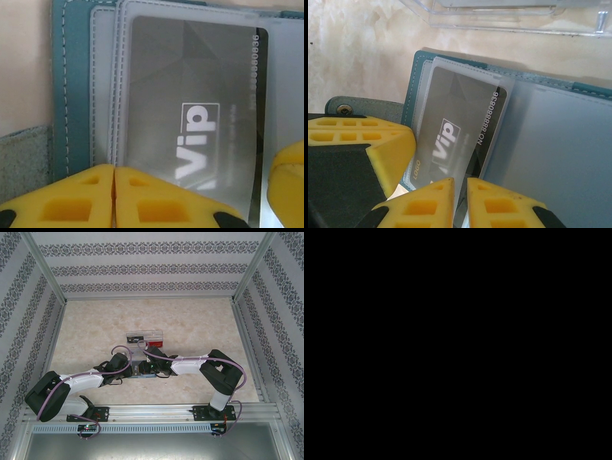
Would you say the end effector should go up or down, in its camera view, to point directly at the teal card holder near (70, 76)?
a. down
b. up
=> b
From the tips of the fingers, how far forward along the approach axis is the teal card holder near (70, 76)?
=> 0.9 cm
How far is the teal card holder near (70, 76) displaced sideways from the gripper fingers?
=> Left: 1.3 cm
